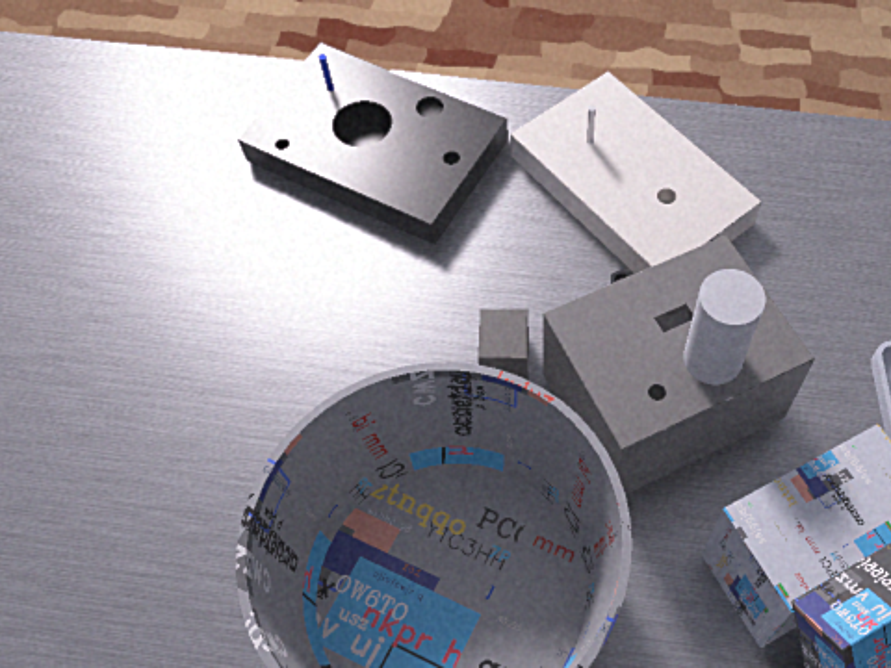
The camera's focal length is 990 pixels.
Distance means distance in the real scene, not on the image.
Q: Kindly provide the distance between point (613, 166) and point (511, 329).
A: Approx. 5.3 inches.
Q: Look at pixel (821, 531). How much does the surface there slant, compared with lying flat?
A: Approx. 0 deg.
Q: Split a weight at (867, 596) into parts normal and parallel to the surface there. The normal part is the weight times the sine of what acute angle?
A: Approx. 55 deg.
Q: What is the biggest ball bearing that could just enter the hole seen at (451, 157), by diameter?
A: Approx. 0.4 inches.
